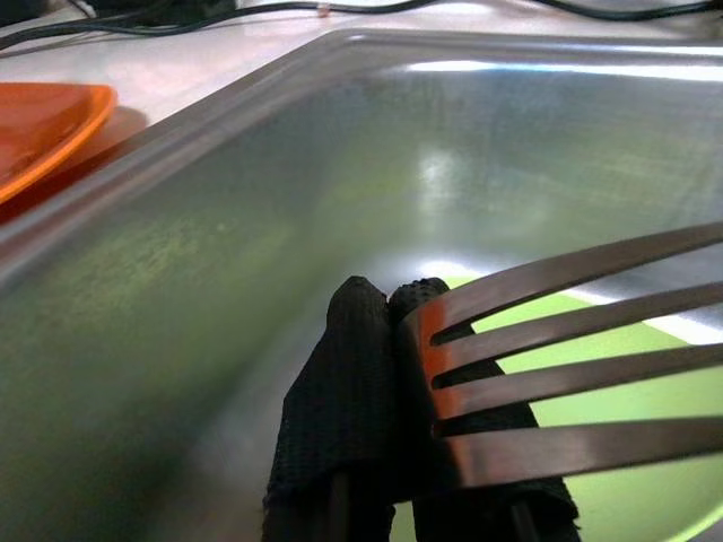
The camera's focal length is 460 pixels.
1. Pick the farther one: the spot at pixel [201, 70] or the spot at pixel [554, 320].
1) the spot at pixel [201, 70] 2) the spot at pixel [554, 320]
1) the spot at pixel [201, 70]
2. More than 50cm between the camera and the spot at pixel [699, 67]?
1) Yes 2) No
2) No
3. The spot at pixel [183, 142] or the spot at pixel [406, 298], which one's closer?
1) the spot at pixel [406, 298] 2) the spot at pixel [183, 142]
1) the spot at pixel [406, 298]
4. Camera-to-spot at pixel [475, 342] range?
1) 7cm 2) 31cm 3) 14cm
1) 7cm
5. Depth of the spot at pixel [314, 62] from the viewer?
1) 30cm 2) 48cm
1) 30cm
6. For the log: distance between the spot at pixel [699, 67] and the spot at pixel [475, 342]?
1) 15cm 2) 25cm 3) 6cm 4) 9cm
2) 25cm
7. Determine the distance from the spot at pixel [183, 142] to the spot at pixel [201, 70].
1) 12cm 2) 8cm
1) 12cm
8. What distance is there between the spot at pixel [314, 62] and the spot at pixel [554, 320]?
1) 13cm 2) 28cm 3) 3cm 4) 6cm
2) 28cm
